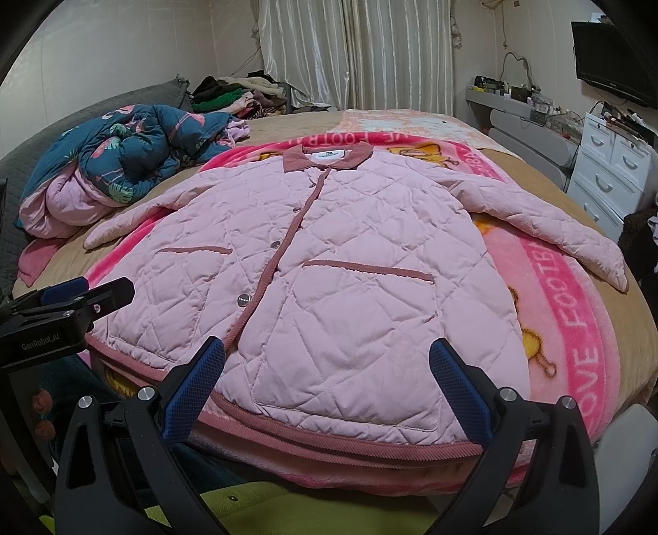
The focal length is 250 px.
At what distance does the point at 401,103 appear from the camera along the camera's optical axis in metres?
2.280

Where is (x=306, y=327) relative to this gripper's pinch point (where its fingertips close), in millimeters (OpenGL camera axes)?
(-19, -12, -82)

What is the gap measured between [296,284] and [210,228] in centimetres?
21.4

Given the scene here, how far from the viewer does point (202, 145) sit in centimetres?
86.0

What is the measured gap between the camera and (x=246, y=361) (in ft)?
0.654

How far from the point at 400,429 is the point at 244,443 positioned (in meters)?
0.139

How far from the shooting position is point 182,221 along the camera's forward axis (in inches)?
16.18

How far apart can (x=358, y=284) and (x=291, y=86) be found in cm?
294.7

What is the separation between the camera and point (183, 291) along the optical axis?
0.260m

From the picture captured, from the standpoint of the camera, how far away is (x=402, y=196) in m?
0.396

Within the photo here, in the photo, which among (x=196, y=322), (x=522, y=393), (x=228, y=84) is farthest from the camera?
(x=228, y=84)

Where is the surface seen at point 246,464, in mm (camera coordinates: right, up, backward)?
(-87, -209, -203)

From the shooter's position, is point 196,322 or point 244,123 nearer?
point 196,322

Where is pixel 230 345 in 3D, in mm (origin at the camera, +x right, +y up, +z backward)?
(-88, -68, -209)

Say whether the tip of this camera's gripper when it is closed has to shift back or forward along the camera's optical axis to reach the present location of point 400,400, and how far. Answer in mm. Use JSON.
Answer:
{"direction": "forward", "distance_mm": 31}

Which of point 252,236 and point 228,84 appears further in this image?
point 228,84

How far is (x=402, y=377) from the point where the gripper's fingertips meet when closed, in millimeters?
81

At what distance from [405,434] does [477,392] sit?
11.2 centimetres

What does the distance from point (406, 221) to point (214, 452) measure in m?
0.380

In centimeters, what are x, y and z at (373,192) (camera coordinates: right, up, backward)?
(8.1, 13.6, -42.4)

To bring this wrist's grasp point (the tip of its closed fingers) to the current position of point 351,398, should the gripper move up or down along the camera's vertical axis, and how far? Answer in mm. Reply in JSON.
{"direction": "down", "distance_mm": 55}

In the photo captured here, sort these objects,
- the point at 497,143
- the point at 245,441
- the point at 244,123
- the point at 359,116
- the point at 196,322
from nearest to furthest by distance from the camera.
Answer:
the point at 245,441 < the point at 196,322 < the point at 497,143 < the point at 244,123 < the point at 359,116

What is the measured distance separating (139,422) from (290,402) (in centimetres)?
13.8

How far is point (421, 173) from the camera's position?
0.455 m

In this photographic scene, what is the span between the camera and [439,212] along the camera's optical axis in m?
0.347

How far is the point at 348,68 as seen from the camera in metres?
2.036

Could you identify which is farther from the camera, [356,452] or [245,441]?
[245,441]
